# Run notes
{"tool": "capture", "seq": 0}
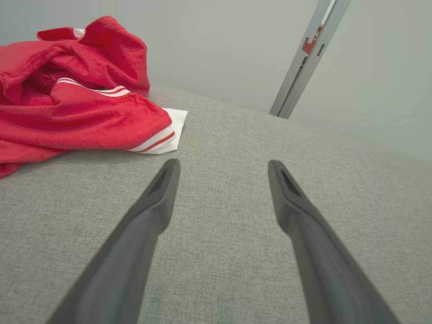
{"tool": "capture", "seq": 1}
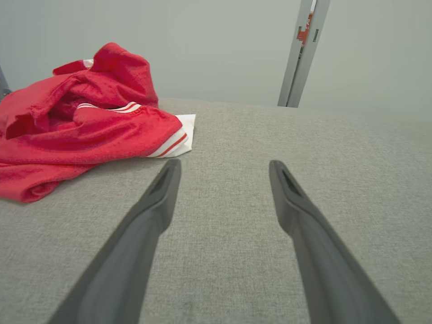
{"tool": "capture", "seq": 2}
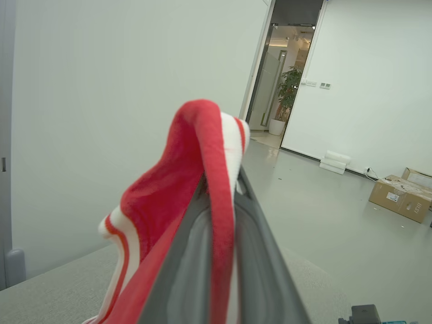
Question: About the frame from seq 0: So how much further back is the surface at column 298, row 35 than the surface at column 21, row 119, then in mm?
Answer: 417 mm

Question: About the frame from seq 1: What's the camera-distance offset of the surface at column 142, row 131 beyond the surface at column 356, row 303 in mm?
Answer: 208 mm

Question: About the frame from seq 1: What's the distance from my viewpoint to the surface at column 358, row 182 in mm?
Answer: 268 mm

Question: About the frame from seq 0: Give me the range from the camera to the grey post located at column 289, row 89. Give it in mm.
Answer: 731 mm

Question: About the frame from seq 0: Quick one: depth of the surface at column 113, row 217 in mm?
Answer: 194 mm

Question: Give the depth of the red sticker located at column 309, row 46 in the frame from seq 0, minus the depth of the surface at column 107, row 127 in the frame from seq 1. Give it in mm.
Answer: 384 mm

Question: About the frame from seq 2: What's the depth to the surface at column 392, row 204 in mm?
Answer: 2266 mm

